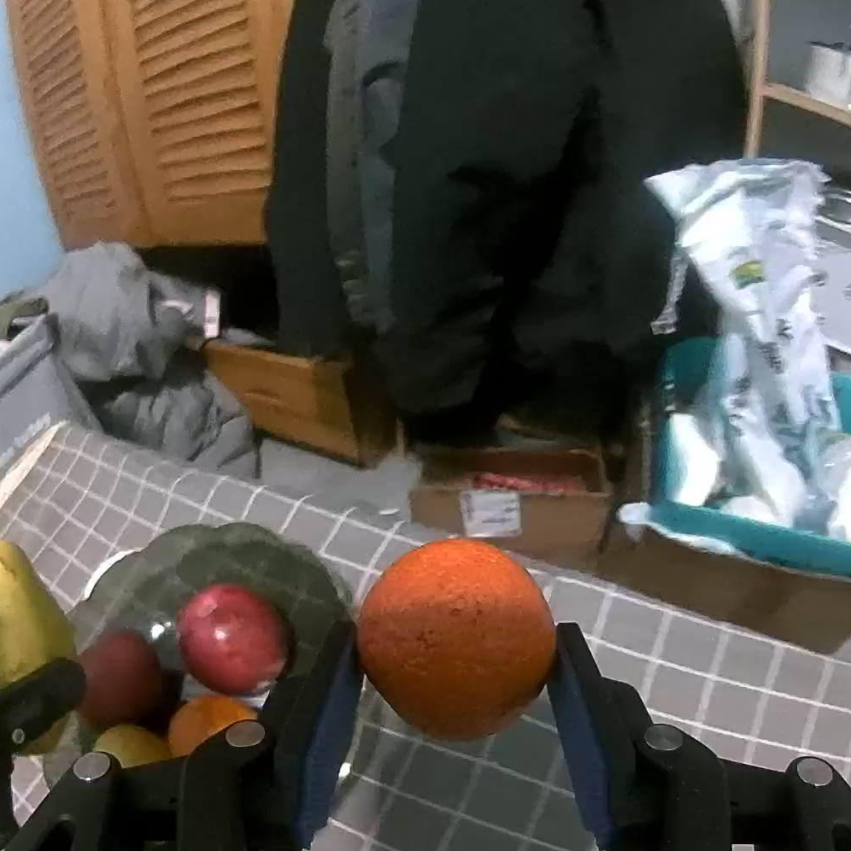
Which appears later when sweeping across the photo from left to right, the pear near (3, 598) or the orange near (454, 625)?
the orange

If the red apple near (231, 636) and the pear exchange spots in this image, where does the pear sit relative to the red apple, right or left?
right

Which side of the orange near (454, 625) is the midpoint between the orange near (454, 625) and the red apple, left or right?
left

